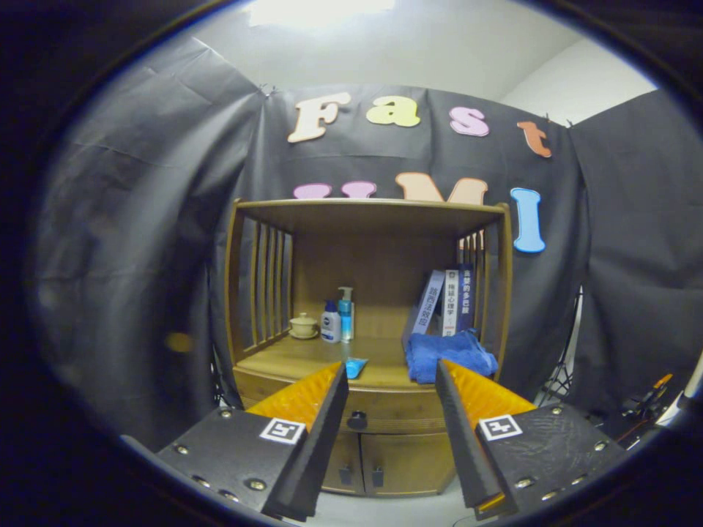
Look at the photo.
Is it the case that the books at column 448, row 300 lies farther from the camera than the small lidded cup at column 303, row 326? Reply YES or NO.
NO

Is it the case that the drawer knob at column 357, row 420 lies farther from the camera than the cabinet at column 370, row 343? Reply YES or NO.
NO

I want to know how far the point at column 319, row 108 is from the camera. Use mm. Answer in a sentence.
From the viewpoint of this photo, the point at column 319, row 108 is 924 millimeters away.

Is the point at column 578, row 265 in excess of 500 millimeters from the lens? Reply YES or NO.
YES

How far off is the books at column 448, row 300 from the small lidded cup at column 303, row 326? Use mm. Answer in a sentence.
The vector from the small lidded cup at column 303, row 326 to the books at column 448, row 300 has a length of 407 millimeters.

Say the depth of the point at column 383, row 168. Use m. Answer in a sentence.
The point at column 383, row 168 lies at roughly 0.83 meters from the camera.

